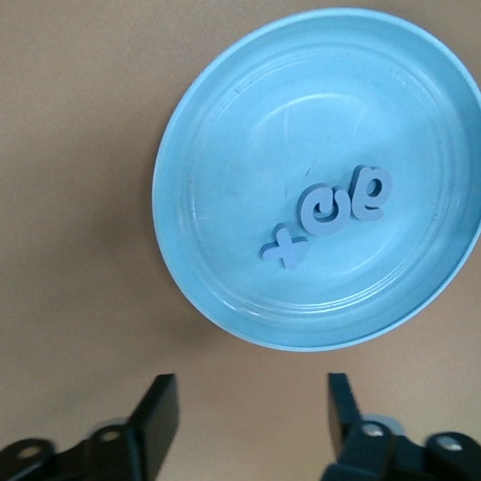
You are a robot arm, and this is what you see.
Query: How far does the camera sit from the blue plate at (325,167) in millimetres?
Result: 238 millimetres
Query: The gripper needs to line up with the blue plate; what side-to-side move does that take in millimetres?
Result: 39 millimetres right
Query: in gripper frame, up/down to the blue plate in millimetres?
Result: 96 millimetres up
